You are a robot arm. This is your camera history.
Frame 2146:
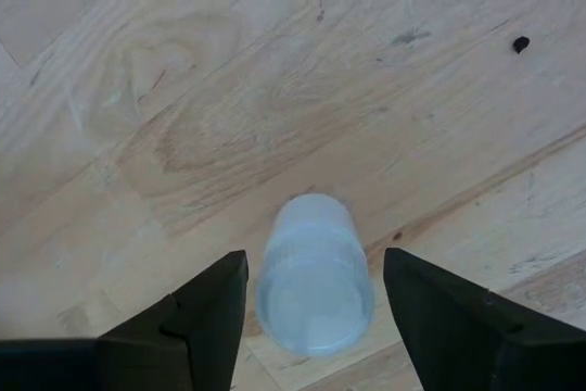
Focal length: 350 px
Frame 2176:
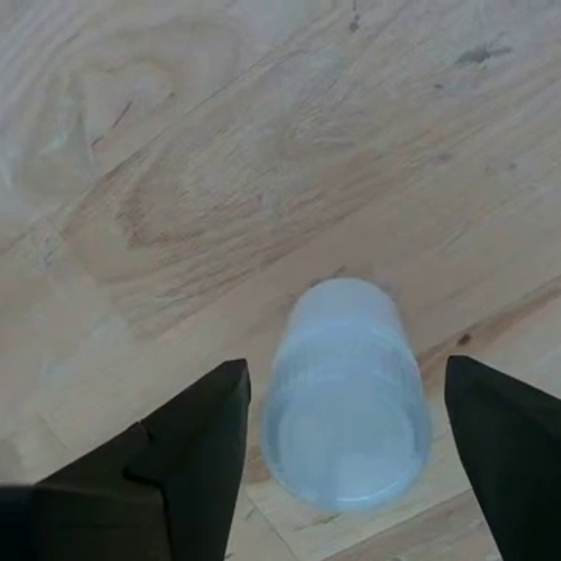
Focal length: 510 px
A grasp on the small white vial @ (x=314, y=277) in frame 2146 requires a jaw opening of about 32 millimetres.
